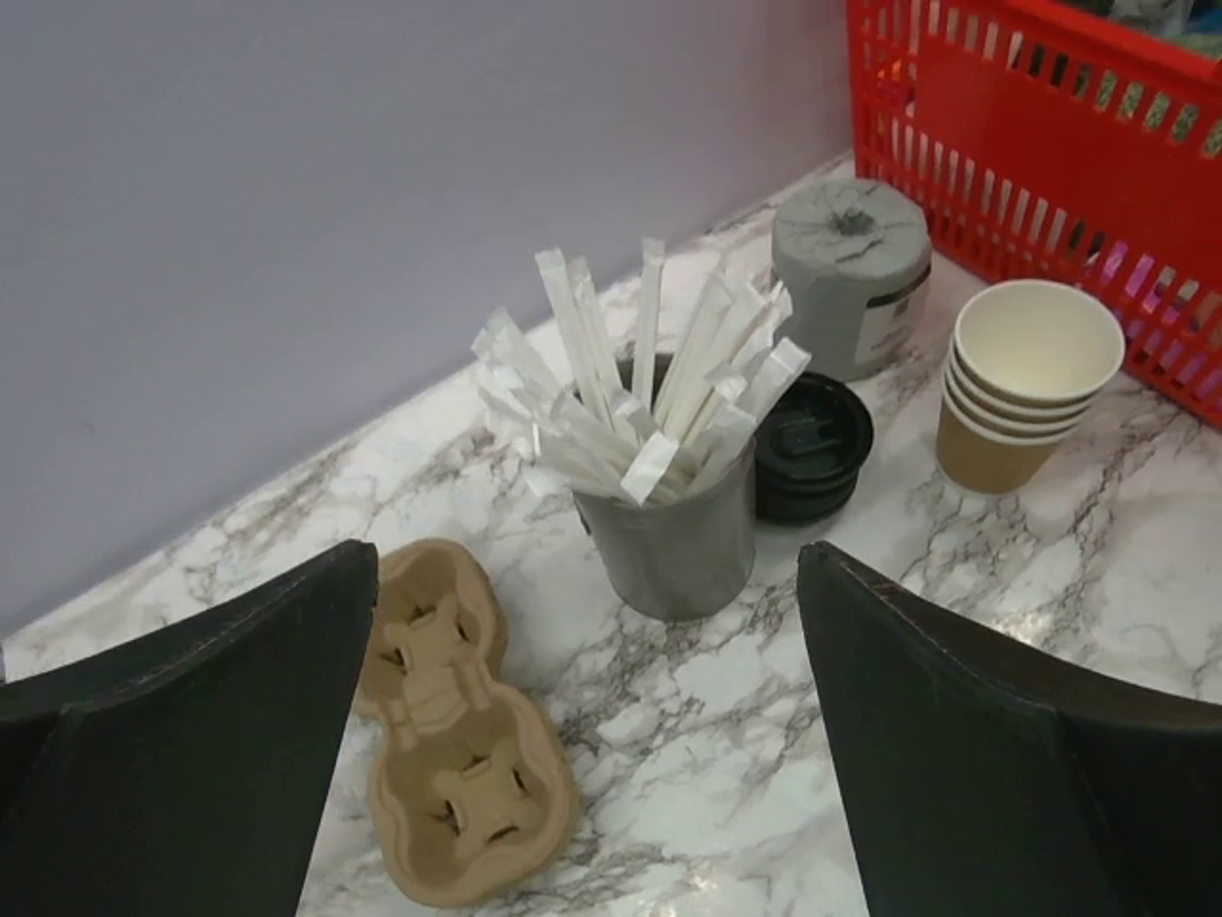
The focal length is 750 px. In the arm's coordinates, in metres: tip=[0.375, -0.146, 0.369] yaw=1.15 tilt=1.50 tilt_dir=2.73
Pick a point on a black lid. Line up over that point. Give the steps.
Black lid: pixel (816, 438)
Going straight down, the gripper lands at: (709, 847)
Error right in the picture ≈ 0.093 m
Error up in the picture ≈ 0.233 m
Picture right, in the arm's axes = (cos(yaw), sin(yaw)) = (cos(1.15), sin(1.15)) = (0.408, 0.913)
Picture up, in the arm's axes = (-sin(yaw), cos(yaw)) = (-0.913, 0.408)
Move = error right × picture right + error up × picture up = 0.093 × (0.408, 0.913) + 0.233 × (-0.913, 0.408) = (-0.175, 0.180) m
Goal = tip + move = (0.375, -0.146) + (-0.175, 0.180) = (0.200, 0.034) m
Length of the move = √((-0.175)² + 0.180²) = 0.251 m
Lined up before the move (within 0.02 m)? 0.251 ≥ 0.02, so no
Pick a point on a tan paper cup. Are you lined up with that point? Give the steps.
Tan paper cup: pixel (1037, 342)
Going straight down, the gripper lands at: (709, 847)
Error right in the picture ≈ 0.228 m
Error up in the picture ≈ 0.254 m
Picture right, in the arm's axes = (cos(yaw), sin(yaw)) = (cos(1.15), sin(1.15)) = (0.408, 0.913)
Picture up, in the arm's axes = (-sin(yaw), cos(yaw)) = (-0.913, 0.408)
Move = error right × picture right + error up × picture up = 0.228 × (0.408, 0.913) + 0.254 × (-0.913, 0.408) = (-0.139, 0.312) m
Goal = tip + move = (0.375, -0.146) + (-0.139, 0.312) = (0.236, 0.166) m
Length of the move = √((-0.139)² + 0.312²) = 0.342 m
Lined up (within 0.02 m)? 0.342 ≥ 0.02, so no
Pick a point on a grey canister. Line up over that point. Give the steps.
Grey canister: pixel (850, 239)
Going straight down, the gripper lands at: (709, 847)
Error right in the picture ≈ 0.132 m
Error up in the picture ≈ 0.353 m
Picture right, in the arm's axes = (cos(yaw), sin(yaw)) = (cos(1.15), sin(1.15)) = (0.408, 0.913)
Picture up, in the arm's axes = (-sin(yaw), cos(yaw)) = (-0.913, 0.408)
Move = error right × picture right + error up × picture up = 0.132 × (0.408, 0.913) + 0.353 × (-0.913, 0.408) = (-0.268, 0.265) m
Goal = tip + move = (0.375, -0.146) + (-0.268, 0.265) = (0.107, 0.119) m
Length of the move = √((-0.268)² + 0.265²) = 0.377 m
Lined up before the move (within 0.02 m)? 0.377 ≥ 0.02, so no
